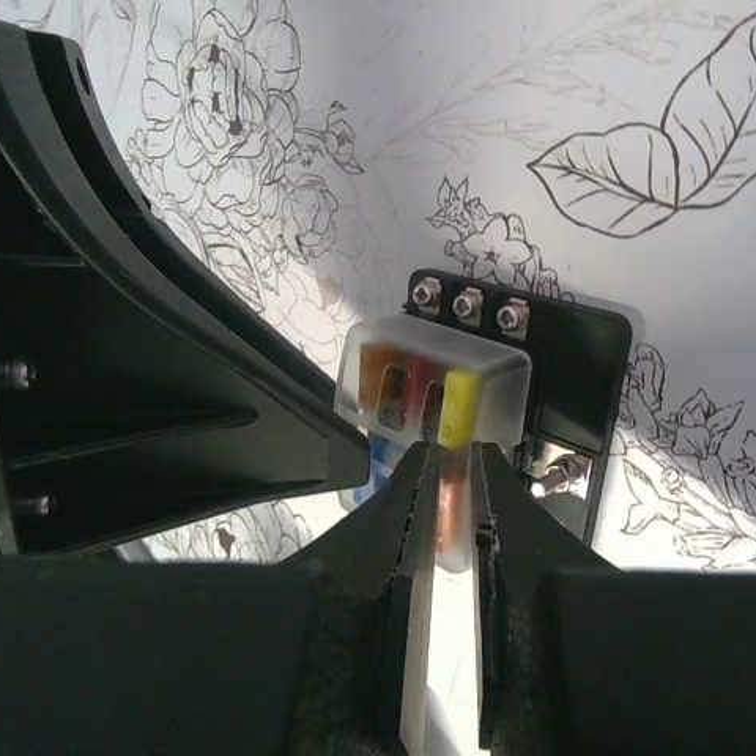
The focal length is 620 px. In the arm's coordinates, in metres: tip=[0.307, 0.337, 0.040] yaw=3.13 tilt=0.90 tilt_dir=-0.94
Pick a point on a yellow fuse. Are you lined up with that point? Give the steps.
Yellow fuse: at (462, 385)
Spot straight below the gripper: (452, 450)
Offset right in the image ≈ 0.003 m
Offset up in the image ≈ 0.016 m
Image right, in the arm's axes = (cos(yaw), sin(yaw)) = (cos(3.13), sin(3.13)) = (-1.000, 0.012)
Image up, in the arm's axes = (-sin(yaw), cos(yaw)) = (-0.012, -1.000)
Move = offset right · image right + offset up · image up = 0.003 · (-1.000, 0.012) + 0.016 · (-0.012, -1.000) = (-0.003, -0.016) m
Target = tip + move = (0.307, 0.337) + (-0.003, -0.016) = (0.304, 0.321) m
Length of the move = √((-0.003)² + (-0.016)²) = 0.016 m
Lined up (within 0.02 m)? 0.016 < 0.02, so yes
